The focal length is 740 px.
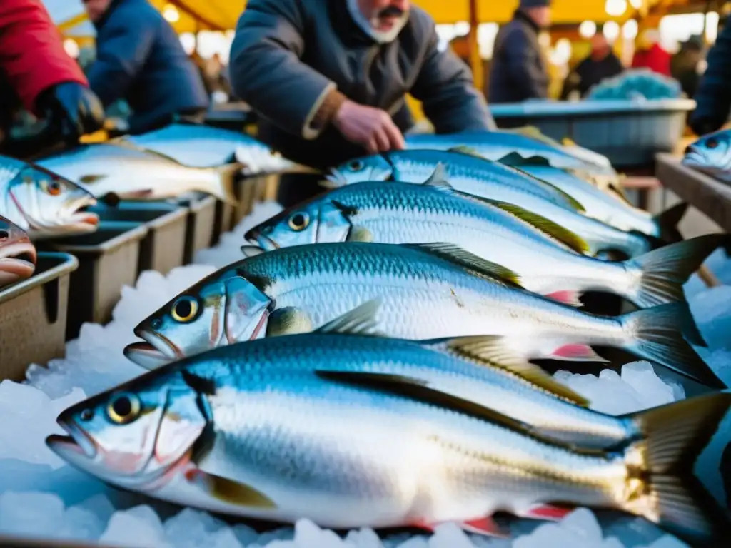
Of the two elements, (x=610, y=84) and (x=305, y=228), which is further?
(x=610, y=84)

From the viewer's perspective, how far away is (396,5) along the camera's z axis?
265 cm

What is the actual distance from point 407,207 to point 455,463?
70 centimetres

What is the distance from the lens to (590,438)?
35.8 inches

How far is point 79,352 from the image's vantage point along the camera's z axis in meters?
1.58

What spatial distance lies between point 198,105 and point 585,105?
8.07ft

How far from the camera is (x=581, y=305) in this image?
1421mm

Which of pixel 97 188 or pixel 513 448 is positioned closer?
pixel 513 448

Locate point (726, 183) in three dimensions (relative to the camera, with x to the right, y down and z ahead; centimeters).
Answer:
(116, -29, 236)

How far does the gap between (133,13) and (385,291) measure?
357 centimetres

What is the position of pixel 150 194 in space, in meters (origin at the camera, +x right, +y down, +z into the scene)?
(-0.67, -0.25, 2.31)

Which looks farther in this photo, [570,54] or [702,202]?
[570,54]

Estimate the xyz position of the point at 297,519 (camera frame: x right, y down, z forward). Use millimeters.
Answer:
(-77, 277, 833)

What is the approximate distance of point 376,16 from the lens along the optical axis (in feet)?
8.68

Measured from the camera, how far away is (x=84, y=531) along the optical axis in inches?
33.3

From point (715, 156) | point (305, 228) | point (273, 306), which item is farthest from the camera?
point (715, 156)

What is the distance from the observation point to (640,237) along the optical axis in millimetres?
1696

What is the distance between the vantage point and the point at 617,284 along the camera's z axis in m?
1.42

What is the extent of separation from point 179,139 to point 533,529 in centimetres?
220

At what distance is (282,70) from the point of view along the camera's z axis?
94.6 inches

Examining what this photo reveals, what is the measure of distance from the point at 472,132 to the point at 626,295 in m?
1.14

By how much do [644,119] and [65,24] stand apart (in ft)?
20.6

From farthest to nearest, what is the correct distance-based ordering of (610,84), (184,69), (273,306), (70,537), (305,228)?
(610,84) > (184,69) > (305,228) > (273,306) > (70,537)
